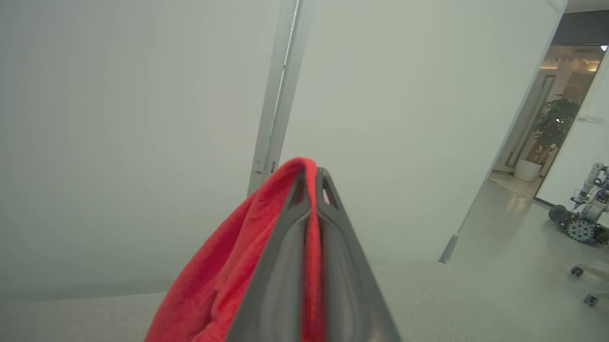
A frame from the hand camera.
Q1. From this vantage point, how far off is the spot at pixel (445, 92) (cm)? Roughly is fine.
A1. 70 centimeters

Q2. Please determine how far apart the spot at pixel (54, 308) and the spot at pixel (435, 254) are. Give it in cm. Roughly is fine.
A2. 122 centimeters

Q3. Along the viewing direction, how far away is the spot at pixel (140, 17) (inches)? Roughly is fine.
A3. 14 inches

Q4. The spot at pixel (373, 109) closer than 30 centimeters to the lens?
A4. nope

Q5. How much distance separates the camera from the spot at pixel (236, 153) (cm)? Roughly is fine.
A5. 53 centimeters

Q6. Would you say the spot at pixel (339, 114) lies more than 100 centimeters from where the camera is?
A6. nope

